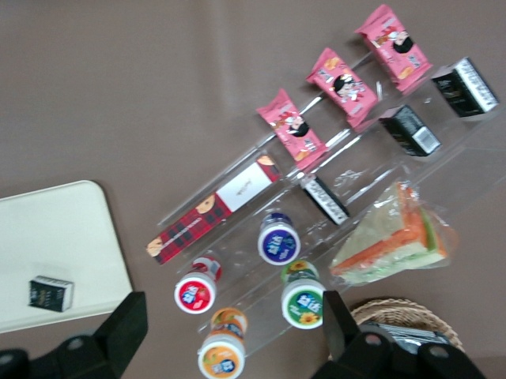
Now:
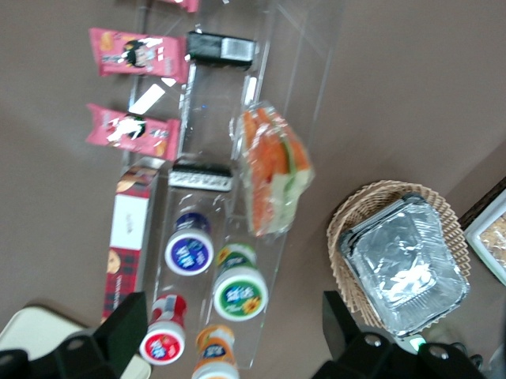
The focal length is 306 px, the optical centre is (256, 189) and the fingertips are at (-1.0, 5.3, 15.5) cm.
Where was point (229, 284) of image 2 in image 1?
[309, 290]
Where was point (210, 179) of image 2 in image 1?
[333, 206]
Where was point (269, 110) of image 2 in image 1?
[415, 194]
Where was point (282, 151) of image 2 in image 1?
[424, 231]
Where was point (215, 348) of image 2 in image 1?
[237, 329]
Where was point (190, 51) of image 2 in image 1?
[395, 116]
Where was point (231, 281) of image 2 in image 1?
[312, 289]
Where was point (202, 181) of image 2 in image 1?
[327, 203]
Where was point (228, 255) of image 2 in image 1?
[306, 269]
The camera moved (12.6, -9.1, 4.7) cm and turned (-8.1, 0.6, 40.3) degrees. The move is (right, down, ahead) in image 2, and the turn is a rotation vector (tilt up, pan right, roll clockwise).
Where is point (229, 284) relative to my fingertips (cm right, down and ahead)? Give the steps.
In image 1: (309, 290)
Lens distortion: small
With the camera's turn undone = (309, 290) rotated by (8.1, -0.6, -40.3) degrees = (342, 192)
Parallax in x = 342 − 229 = 113 px
Pixels from centre = 342 − 256 = 86 px
Depth = (focal length × move right − pixels from centre × move ahead) / parallax = (306 × 12.6 − 86 × 4.7) / 113 = (3855.6 − 404.2) / 113 = 3451.4 / 113 = 30.5 cm
Right of the camera = (x − centre x) × depth / focal length = (229 − 256) × 30.5 / 306 = -2.7 cm
Down from the camera = (y − centre y) × depth / focal length = (284 − 189) × 30.5 / 306 = 9.5 cm
From the fingertips = (right, down, depth) − fingertips = (-2.7, 9.5, 30.5) − (-1.0, 5.3, 15.5) = (-1.7, 4.2, 15.0) cm
Between the fingers? no
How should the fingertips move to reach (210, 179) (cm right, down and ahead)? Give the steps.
In image 1: (333, 206)
Lens distortion: small
With the camera's turn undone = (333, 206) rotated by (8.1, -0.6, -40.3) degrees = (309, 113)
Parallax in x = 309 − 210 = 99 px
Pixels from centre = 309 − 256 = 53 px
Depth = (focal length × move right − pixels from centre × move ahead) / parallax = (306 × 12.6 − 53 × 4.7) / 99 = (3855.6 − 249.1) / 99 = 3606.5 / 99 = 36.4 cm
Right of the camera = (x − centre x) × depth / focal length = (210 − 256) × 36.4 / 306 = -5.5 cm
Down from the camera = (y − centre y) × depth / focal length = (179 − 189) × 36.4 / 306 = -1.2 cm
From the fingertips = (right, down, depth) − fingertips = (-5.5, -1.2, 36.4) − (-1.0, 5.3, 15.5) = (-4.5, -6.5, 20.9) cm
Between the fingers? no
